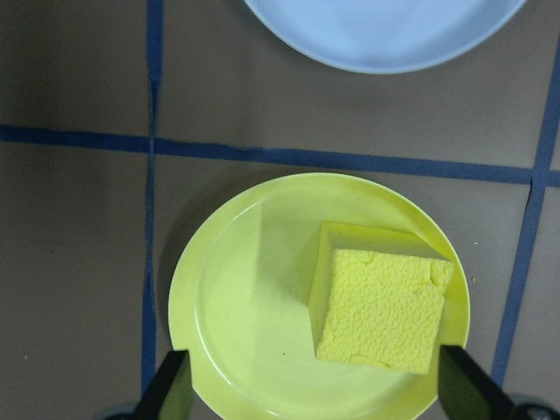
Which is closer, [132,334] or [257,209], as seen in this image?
[257,209]

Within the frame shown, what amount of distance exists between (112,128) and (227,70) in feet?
0.267

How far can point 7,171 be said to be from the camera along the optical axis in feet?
0.859

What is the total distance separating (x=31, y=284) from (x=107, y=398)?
0.320 feet

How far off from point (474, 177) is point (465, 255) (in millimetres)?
51

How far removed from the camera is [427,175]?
0.252m

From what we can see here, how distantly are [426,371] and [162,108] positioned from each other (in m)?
0.214

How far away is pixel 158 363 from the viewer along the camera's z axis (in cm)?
28.5

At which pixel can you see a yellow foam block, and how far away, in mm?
(381,307), 210 mm

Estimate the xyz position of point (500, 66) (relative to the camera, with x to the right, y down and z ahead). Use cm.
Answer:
(12.7, -8.4, 23.7)

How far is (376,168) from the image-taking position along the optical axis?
0.252 m

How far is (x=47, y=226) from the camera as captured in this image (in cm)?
26.9

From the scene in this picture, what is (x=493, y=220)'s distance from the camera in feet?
0.841

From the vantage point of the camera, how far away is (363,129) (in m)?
0.248

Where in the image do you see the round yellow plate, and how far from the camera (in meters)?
[245,307], 0.268 meters

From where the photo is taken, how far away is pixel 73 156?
258 millimetres

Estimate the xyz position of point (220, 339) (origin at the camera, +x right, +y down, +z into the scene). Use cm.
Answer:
(-4.2, 8.8, 27.2)

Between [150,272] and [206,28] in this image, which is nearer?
[206,28]

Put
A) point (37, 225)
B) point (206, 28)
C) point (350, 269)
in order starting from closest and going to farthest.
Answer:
point (350, 269), point (206, 28), point (37, 225)
